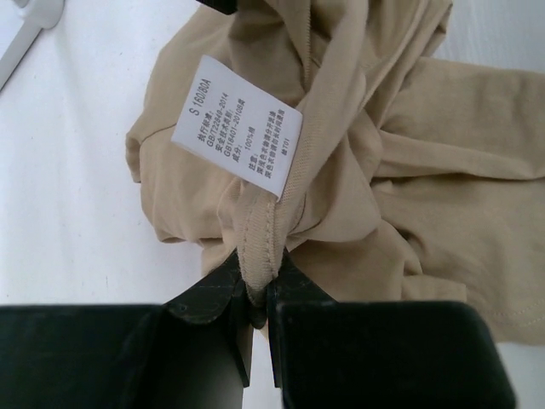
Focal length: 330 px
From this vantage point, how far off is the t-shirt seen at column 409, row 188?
It's about 0.194 metres away.
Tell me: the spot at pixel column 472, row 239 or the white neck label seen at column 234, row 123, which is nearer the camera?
The white neck label seen at column 234, row 123 is closer.
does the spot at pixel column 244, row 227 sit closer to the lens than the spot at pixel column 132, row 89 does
yes
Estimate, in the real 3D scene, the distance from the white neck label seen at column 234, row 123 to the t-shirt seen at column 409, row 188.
I get 0.136 metres.
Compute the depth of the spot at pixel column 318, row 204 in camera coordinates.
I'd estimate 0.142 metres.
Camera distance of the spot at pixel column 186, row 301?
About 0.080 metres from the camera.
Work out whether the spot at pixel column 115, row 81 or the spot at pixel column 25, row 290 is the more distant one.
That would be the spot at pixel column 25, row 290.
